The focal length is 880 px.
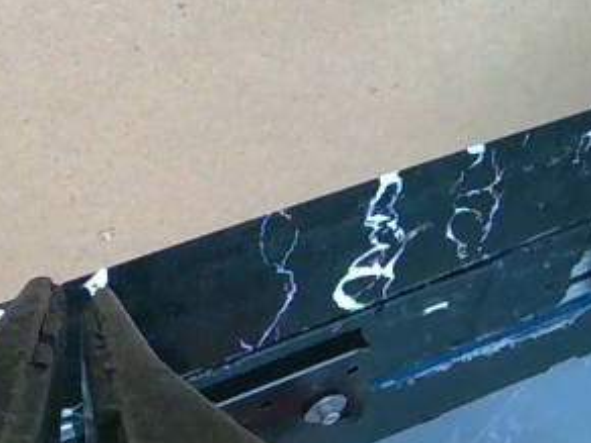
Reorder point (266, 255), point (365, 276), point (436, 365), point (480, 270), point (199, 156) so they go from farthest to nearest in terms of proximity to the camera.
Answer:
1. point (436, 365)
2. point (480, 270)
3. point (365, 276)
4. point (266, 255)
5. point (199, 156)

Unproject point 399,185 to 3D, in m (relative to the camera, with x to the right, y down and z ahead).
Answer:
(0.034, -0.013, 0.317)

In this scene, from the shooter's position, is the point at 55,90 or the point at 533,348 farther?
the point at 533,348

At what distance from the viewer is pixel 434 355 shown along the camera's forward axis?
0.434 m

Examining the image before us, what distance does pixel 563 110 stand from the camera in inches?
12.77

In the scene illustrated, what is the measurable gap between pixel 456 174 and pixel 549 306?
0.484 ft

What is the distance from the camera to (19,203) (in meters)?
0.230

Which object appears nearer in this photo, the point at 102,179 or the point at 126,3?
the point at 126,3

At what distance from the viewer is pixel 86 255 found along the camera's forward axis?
258mm

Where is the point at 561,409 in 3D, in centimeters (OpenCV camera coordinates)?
(15.0, 10.9, 56.4)

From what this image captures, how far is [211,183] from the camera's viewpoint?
263 mm

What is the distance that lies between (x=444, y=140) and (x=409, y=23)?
0.189ft

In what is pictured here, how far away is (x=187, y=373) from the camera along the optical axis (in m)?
0.342

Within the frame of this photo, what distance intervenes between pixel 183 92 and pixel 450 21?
0.271ft

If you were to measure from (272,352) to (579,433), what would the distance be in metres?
0.326

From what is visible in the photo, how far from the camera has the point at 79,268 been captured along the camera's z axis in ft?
0.855

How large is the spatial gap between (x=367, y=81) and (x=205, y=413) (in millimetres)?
187

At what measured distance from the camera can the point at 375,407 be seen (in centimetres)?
44.0

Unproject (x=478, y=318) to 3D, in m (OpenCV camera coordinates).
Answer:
(0.079, 0.044, 0.428)

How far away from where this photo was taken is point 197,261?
293 millimetres

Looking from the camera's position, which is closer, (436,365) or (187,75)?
(187,75)

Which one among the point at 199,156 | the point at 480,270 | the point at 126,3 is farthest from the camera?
the point at 480,270
